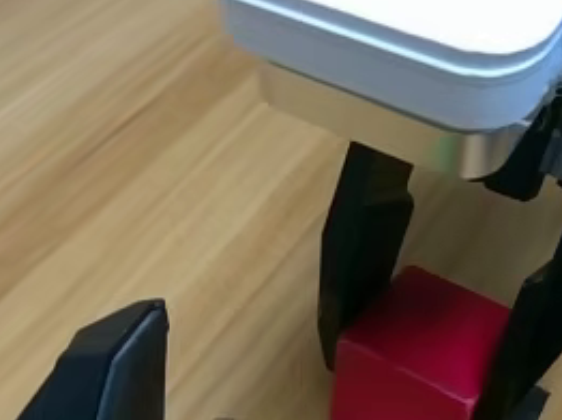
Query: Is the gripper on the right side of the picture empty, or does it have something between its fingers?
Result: It has something between its fingers.
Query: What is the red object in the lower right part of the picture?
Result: It is a plain block shaped like a cube.
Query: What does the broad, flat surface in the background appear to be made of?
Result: It appears to be made of light-coloured wood or a wood-look laminate.
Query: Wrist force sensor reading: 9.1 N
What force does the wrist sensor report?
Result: 9.1 N
Query: Need depth of the spot at pixel (468, 346) from the camera. (Unit: centimetres) Roughly is fine. Leave out the unit.
Result: 22
